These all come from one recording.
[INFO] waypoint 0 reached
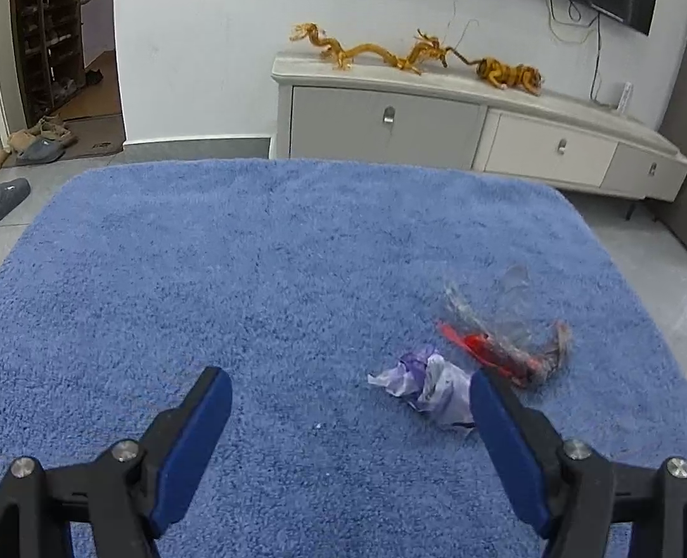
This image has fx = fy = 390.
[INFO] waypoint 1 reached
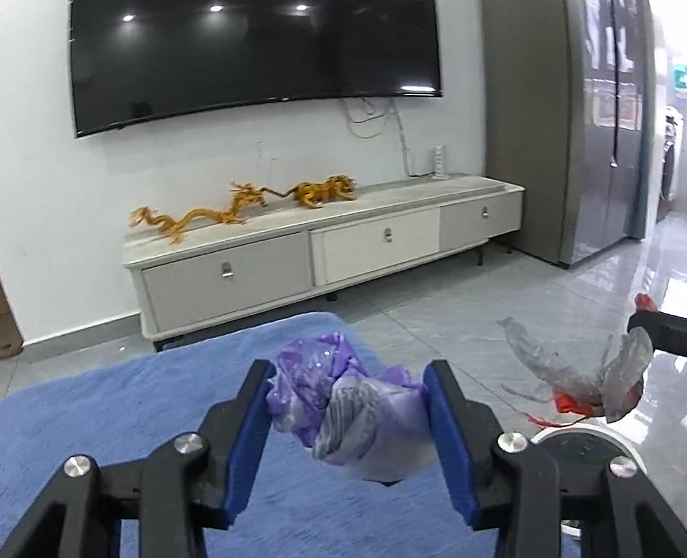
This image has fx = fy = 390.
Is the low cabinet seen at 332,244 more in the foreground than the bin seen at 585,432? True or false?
False

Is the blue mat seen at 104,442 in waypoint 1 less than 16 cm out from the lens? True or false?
False

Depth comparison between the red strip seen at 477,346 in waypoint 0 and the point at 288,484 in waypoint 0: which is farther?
The red strip seen at 477,346 in waypoint 0

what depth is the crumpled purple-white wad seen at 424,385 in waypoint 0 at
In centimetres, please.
Approximately 19.3 cm

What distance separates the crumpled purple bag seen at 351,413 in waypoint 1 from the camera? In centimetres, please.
Approximately 8.6 cm

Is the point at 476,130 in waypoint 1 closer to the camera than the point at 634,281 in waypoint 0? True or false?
False

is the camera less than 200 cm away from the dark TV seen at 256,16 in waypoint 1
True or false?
True

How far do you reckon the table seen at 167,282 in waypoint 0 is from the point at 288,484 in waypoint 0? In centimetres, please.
Approximately 16.4 cm

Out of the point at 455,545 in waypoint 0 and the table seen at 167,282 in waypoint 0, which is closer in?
The point at 455,545 in waypoint 0

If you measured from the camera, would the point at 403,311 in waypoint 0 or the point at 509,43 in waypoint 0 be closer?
The point at 403,311 in waypoint 0

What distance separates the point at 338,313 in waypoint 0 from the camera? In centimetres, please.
Approximately 25.3 cm

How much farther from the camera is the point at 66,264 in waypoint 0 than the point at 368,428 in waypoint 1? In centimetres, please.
17.3 cm

